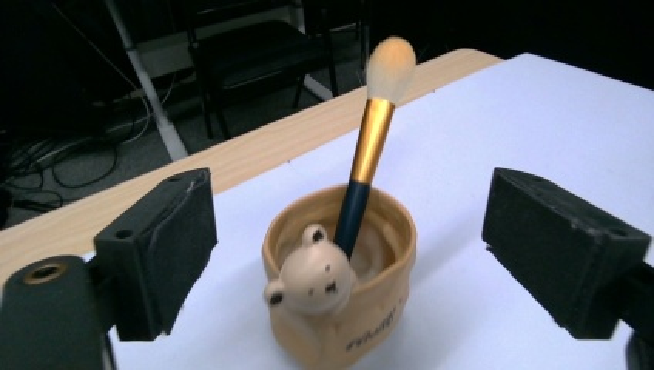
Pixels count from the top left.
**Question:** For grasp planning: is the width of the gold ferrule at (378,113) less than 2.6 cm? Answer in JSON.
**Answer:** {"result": true}

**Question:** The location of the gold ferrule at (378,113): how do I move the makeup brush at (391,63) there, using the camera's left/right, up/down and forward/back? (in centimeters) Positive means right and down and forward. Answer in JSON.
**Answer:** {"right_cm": -0.6, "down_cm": 2.6, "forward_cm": 0.2}

